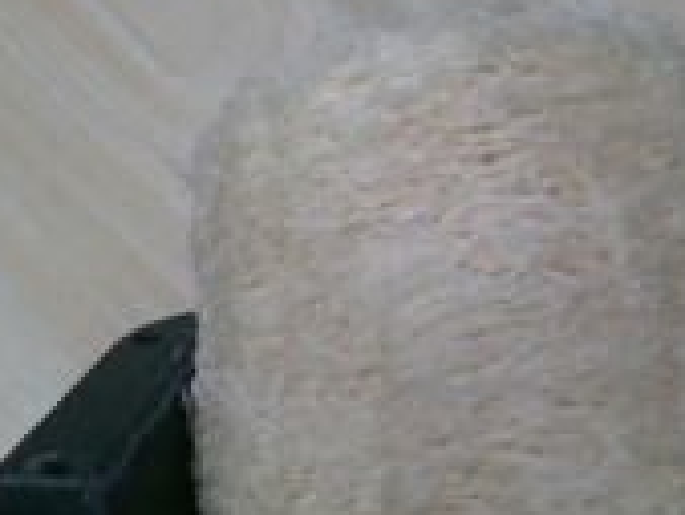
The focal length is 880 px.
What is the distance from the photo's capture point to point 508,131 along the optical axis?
73 mm

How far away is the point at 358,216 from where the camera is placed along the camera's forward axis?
0.243ft

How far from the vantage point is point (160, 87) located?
0.195m

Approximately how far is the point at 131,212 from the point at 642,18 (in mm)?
115

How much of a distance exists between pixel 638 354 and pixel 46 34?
0.175m

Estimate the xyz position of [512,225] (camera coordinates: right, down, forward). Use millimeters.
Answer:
(14, -3, 70)

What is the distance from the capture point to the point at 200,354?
0.083 m

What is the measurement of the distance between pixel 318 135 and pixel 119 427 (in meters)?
0.030

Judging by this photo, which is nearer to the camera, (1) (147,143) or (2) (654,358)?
(2) (654,358)

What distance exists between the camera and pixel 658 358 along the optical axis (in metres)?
0.067

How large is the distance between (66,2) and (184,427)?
0.155 m

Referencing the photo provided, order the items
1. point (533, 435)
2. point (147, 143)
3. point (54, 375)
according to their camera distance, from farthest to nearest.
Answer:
point (147, 143) → point (54, 375) → point (533, 435)

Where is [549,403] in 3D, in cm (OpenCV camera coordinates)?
(1.6, 1.1, 6.5)

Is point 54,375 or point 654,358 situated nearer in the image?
point 654,358

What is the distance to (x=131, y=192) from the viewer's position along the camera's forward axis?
0.183m

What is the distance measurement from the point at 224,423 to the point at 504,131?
0.113 feet

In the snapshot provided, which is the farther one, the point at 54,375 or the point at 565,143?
the point at 54,375

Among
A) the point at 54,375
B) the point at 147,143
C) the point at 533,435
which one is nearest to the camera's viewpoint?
the point at 533,435

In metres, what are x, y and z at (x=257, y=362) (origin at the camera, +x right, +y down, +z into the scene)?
(-0.007, 0.009, 0.076)

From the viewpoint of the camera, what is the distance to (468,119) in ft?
0.242

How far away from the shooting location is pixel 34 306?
0.173 meters

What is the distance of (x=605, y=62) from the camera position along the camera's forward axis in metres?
0.077
